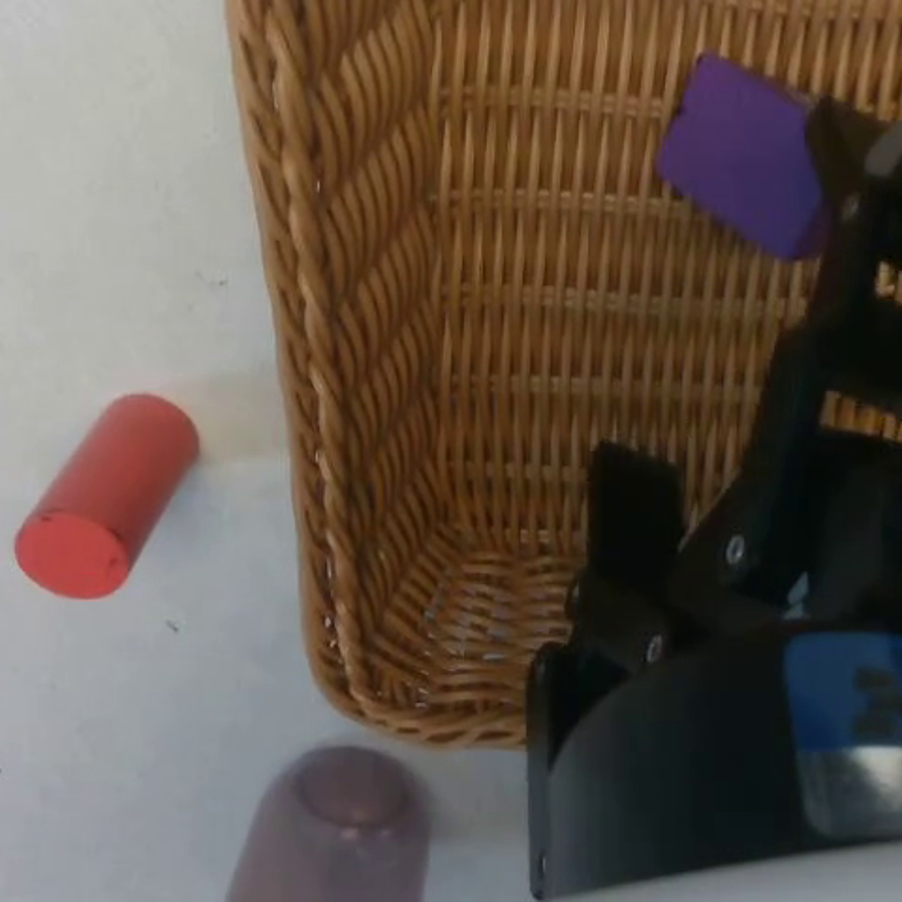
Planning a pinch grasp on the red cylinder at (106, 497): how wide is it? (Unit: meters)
0.028 m.
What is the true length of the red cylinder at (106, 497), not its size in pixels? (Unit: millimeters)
66 mm.
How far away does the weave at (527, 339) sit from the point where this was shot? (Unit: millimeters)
307 mm.
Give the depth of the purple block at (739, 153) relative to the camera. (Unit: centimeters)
25.4 cm.
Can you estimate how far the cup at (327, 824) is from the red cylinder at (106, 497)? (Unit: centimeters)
15.6 cm.
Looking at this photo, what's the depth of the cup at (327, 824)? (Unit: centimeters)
39.9 cm.
